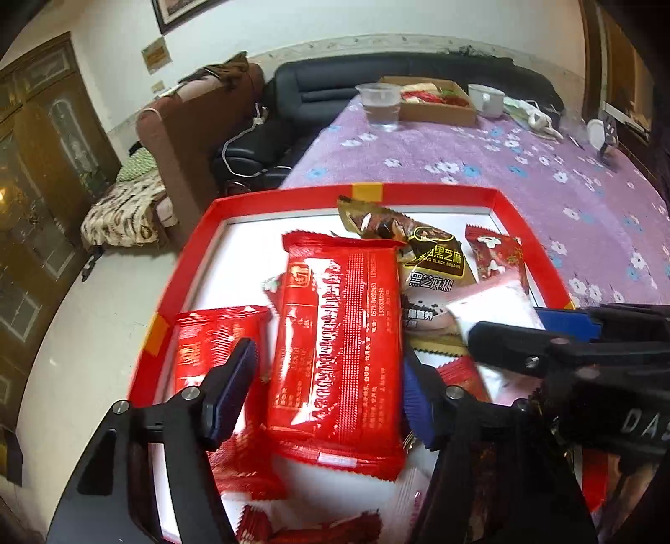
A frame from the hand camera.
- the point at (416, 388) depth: 8 cm.
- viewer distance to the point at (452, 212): 20 cm.
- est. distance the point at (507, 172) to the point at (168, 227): 155 cm.
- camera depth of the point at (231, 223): 22 cm.
